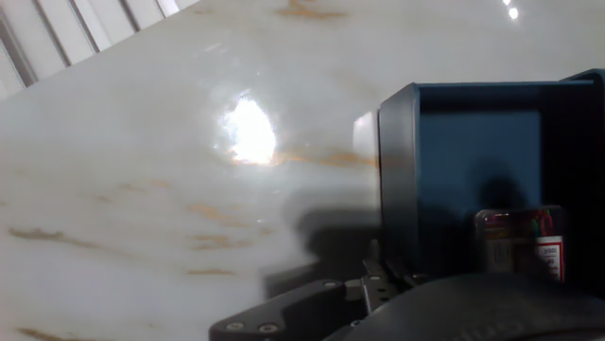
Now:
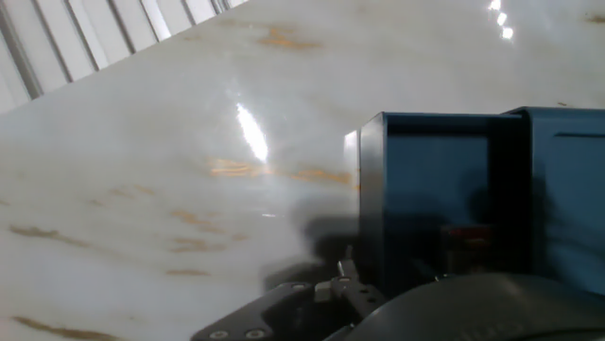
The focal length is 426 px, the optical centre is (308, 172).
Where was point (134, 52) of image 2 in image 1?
[139, 30]
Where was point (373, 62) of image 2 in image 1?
[403, 33]
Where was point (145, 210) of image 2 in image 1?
[155, 206]
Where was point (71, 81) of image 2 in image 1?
[69, 65]
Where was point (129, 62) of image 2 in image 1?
[133, 41]
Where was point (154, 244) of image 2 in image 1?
[167, 243]
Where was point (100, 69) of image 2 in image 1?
[101, 50]
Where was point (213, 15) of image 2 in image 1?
out of view
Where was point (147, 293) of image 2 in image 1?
[161, 296]
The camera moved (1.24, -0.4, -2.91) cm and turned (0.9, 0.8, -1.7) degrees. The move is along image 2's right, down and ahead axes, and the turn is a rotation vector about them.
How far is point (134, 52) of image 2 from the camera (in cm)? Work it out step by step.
In image 1: (139, 30)
Lens distortion: small
With the camera's turn undone = (139, 30) rotated by (-0.9, -0.8, 1.7) degrees = (137, 32)
Parallax in y = 32 - 52 = -20 px
Pixels from centre = 32 - 172 = -140 px
Depth = (focal length * move down - pixels from centre * move ahead) / parallax = (426 * (-0.4) - (-140) * (-2.91)) / (-20) = (-170.4 - 407.4) / (-20) = -577.8 / (-20) = 28.9 cm
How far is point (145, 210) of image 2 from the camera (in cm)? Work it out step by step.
In image 1: (155, 206)
Lens distortion: small
With the camera's turn undone = (155, 206) rotated by (-0.9, -0.8, 1.7) degrees = (147, 208)
Parallax in x = 147 - 145 = 2 px, too small to triangulate
Depth ~ 29.2 cm
